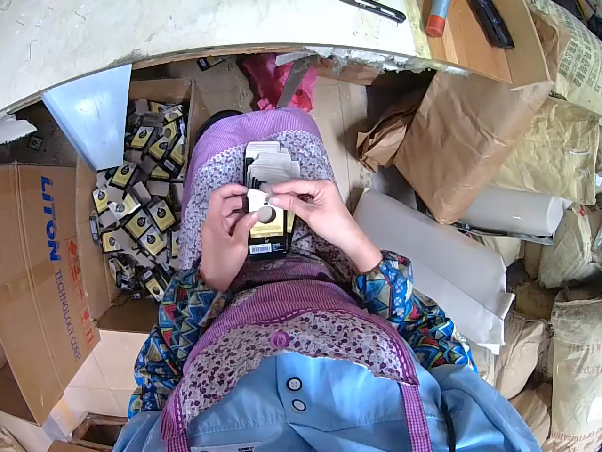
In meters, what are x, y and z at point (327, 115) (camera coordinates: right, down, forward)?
(0.101, -0.401, 1.001)

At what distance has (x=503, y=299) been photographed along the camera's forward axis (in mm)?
589

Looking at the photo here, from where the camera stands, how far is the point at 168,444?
6.09 inches

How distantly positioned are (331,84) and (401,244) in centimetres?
62.4

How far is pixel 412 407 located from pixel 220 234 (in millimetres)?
271

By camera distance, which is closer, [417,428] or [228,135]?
[417,428]

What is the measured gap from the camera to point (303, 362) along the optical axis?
213 mm

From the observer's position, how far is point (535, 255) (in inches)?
37.51

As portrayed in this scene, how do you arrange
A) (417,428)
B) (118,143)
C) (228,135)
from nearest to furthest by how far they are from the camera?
(417,428), (118,143), (228,135)

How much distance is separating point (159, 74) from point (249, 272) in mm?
820

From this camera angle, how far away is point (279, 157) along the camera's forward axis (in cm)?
47.0

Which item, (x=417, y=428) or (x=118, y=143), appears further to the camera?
(x=118, y=143)

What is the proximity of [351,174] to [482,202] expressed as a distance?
496 mm

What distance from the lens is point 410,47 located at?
0.322m

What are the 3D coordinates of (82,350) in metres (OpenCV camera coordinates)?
(-0.641, 0.362, 0.614)

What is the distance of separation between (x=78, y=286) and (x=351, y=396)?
33.22 inches

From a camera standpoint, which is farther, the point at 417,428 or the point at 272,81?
the point at 272,81

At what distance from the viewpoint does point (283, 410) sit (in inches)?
6.72

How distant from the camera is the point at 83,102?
0.279 metres

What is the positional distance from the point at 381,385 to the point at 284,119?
44.6 cm

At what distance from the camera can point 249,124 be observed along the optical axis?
1.562 feet

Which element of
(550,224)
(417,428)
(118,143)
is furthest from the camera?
(550,224)

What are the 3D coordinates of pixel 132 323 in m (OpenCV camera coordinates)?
(-0.511, 0.295, 0.742)
